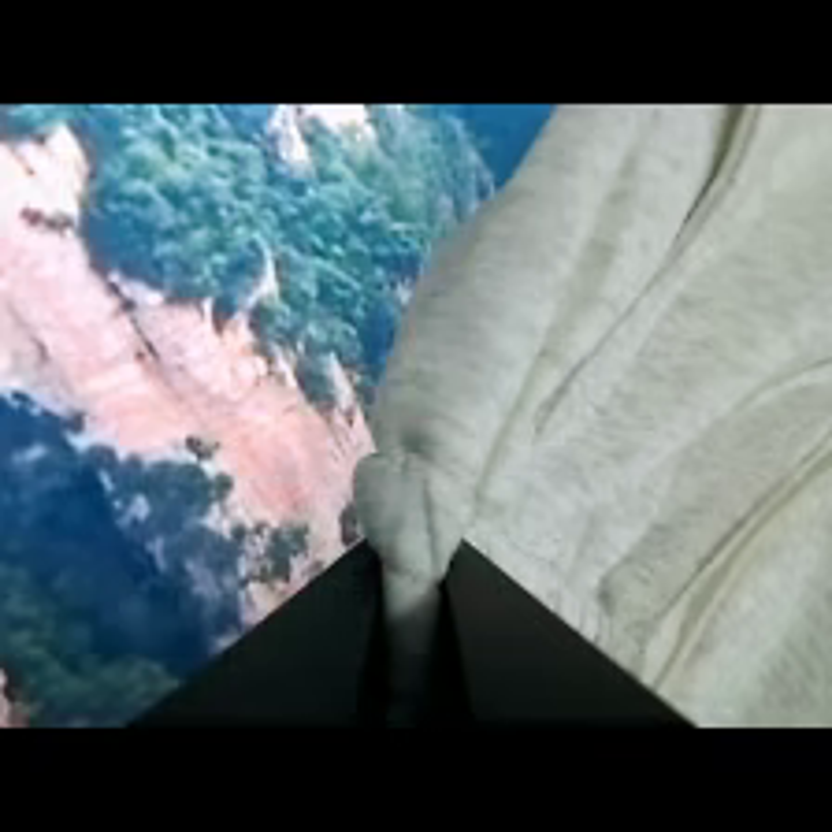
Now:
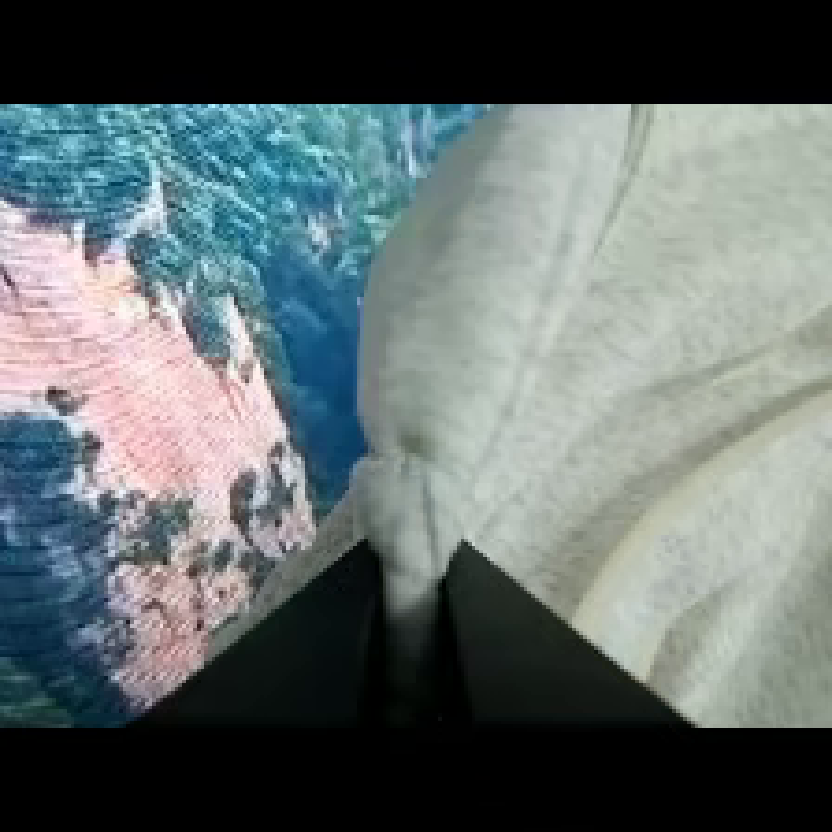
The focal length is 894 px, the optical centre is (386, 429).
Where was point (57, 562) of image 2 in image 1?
[198, 583]
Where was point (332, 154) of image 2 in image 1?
[413, 227]
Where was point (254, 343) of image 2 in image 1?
[354, 392]
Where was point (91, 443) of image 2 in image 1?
[223, 483]
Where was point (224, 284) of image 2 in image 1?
[328, 343]
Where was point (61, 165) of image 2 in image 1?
[191, 252]
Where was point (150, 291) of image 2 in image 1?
[267, 352]
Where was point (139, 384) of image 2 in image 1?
[261, 431]
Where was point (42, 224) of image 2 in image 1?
[178, 302]
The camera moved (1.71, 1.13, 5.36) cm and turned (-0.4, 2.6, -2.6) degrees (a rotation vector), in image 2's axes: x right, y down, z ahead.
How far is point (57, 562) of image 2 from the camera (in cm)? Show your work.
Same point in image 1: (198, 583)
Lens distortion: small
Without the rotation = (198, 583) rotated by (0.4, -2.6, 2.6) degrees = (149, 569)
Parallax in x = 149 - 57 = 92 px
Pixels from centre = 149 - 386 = -237 px
Depth = (focal length * move right - pixels from centre * move ahead) / parallax = (894 * 1.71 - (-237) * 5.36) / 92 = (1528.74 - (-1270.32)) / 92 = 2799.06 / 92 = 30.4 cm
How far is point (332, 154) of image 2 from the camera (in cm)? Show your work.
Same point in image 1: (413, 227)
Lens distortion: small
Without the rotation = (413, 227) rotated by (0.4, -2.6, 2.6) degrees = (382, 221)
Parallax in y = 221 - 154 = 67 px
Pixels from centre = 221 - 429 = -208 px
Depth = (focal length * move down - pixels from centre * move ahead) / parallax = (894 * 1.13 - (-208) * 5.36) / 67 = (1010.22 - (-1114.88)) / 67 = 2125.1 / 67 = 31.7 cm
